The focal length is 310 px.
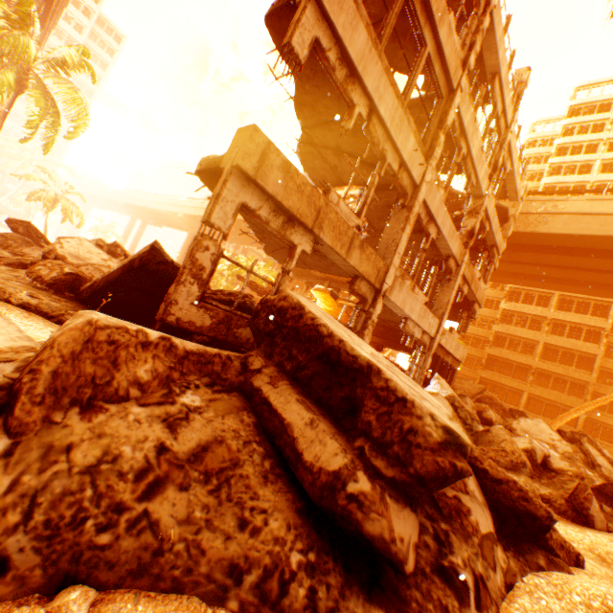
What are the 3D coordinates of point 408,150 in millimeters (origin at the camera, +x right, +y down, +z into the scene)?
(2480, -3785, 7453)

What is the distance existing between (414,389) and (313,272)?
2003 cm

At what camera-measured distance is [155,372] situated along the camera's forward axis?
290cm

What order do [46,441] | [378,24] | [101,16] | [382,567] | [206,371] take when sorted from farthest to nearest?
[101,16] → [378,24] → [206,371] → [382,567] → [46,441]

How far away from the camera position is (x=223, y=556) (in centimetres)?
211

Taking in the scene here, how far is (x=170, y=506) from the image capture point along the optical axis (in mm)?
2240

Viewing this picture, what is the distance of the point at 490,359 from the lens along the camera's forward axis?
4044 cm

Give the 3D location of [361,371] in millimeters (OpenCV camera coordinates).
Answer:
(582, 683, 3240)

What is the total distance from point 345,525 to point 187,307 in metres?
3.26

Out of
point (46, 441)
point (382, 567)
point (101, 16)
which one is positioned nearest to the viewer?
point (46, 441)

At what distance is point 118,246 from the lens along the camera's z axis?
10664mm

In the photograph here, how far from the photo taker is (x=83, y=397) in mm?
2412

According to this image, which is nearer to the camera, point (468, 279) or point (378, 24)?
point (378, 24)

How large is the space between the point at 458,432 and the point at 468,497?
1.07 meters

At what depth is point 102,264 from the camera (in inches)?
337

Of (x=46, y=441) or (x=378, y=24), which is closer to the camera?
(x=46, y=441)

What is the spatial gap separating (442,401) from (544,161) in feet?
194

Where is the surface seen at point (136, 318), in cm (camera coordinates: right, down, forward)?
(-403, 28, 727)

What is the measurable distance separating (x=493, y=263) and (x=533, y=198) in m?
12.9

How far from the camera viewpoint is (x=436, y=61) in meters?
7.73

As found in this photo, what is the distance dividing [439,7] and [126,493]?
34.5 feet

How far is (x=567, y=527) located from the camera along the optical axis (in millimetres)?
6238

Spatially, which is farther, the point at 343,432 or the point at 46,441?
the point at 343,432
